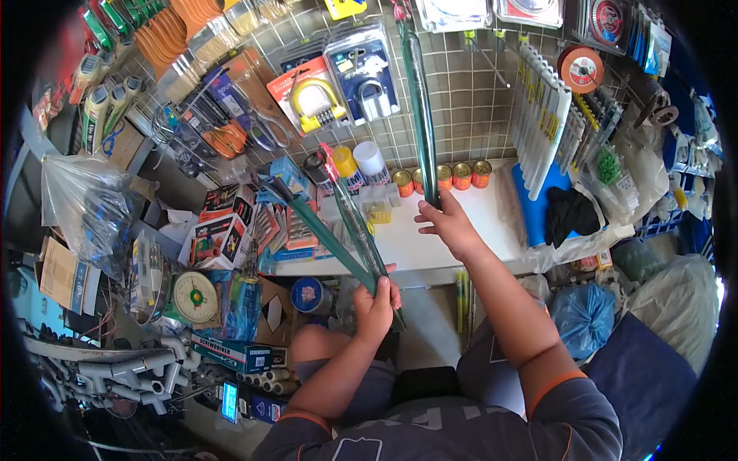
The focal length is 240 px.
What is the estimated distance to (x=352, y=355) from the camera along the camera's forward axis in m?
0.388

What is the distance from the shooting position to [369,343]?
1.284 ft

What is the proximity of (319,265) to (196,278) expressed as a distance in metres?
0.378

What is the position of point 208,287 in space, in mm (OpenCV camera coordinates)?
(-438, 172, 521)

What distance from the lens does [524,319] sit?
28.2cm

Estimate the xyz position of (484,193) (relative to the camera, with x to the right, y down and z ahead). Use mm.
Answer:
(335, -92, 628)

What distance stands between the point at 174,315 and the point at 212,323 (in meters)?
0.118

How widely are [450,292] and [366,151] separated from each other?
65.7cm

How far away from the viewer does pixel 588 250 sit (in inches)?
17.47

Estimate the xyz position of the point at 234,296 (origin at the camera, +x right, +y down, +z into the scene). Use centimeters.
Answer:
(-38.0, 20.3, 57.0)

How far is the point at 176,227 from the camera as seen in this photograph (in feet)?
2.072

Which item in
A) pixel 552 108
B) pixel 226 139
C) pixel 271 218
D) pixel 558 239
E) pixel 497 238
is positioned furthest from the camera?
pixel 271 218

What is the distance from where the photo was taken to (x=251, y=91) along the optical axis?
377 mm

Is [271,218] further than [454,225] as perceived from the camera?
Yes

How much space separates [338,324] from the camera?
0.764 metres

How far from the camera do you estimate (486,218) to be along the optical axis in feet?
1.969

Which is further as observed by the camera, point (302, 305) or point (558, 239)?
point (302, 305)

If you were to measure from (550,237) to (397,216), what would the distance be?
42.8cm

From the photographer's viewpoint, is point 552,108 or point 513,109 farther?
point 513,109

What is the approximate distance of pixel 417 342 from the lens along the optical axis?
81.1 centimetres

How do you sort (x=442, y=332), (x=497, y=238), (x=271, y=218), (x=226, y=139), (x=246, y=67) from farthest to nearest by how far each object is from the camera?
(x=442, y=332) > (x=271, y=218) > (x=497, y=238) > (x=226, y=139) > (x=246, y=67)

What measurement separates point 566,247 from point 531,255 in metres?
0.128

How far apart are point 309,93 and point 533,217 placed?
0.575 metres
